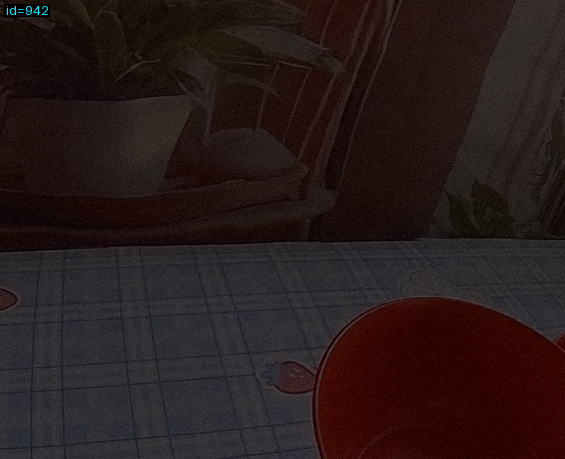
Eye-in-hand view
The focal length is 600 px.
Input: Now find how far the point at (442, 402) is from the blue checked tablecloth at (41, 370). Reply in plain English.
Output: approx 21.2 cm
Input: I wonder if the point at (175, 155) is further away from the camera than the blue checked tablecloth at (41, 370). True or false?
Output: True
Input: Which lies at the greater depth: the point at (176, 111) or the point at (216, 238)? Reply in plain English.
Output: The more distant is the point at (216, 238).
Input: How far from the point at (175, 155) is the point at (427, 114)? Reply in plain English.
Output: Around 22.9 cm, point to point.
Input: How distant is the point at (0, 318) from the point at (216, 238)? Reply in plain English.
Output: It comes to 24.6 cm.
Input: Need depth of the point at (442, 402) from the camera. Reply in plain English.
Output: Its depth is about 19.8 cm.
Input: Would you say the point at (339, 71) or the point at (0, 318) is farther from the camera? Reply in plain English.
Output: My answer is the point at (339, 71).
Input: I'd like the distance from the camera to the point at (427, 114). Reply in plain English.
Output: Looks like 54.3 cm.
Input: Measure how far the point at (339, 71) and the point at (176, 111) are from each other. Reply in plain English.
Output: 13.6 cm or so.
